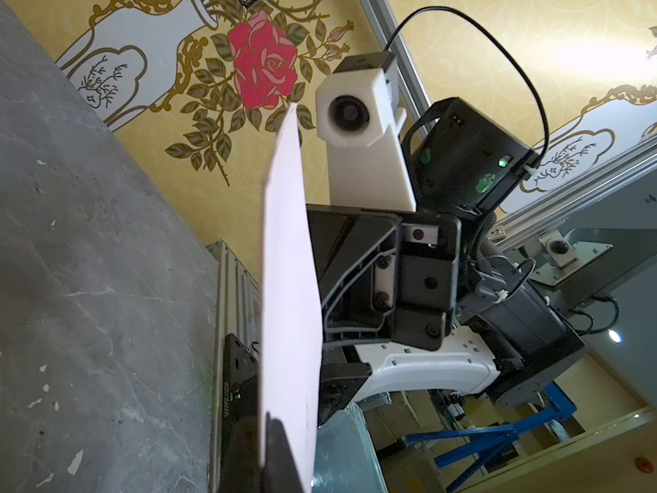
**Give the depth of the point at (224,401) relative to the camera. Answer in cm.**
42.9 cm

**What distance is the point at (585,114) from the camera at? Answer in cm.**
74.9 cm

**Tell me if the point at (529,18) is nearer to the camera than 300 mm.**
no

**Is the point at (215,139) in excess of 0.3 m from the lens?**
yes

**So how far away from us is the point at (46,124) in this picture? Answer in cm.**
35.6 cm

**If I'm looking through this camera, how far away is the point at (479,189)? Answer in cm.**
25.9 cm

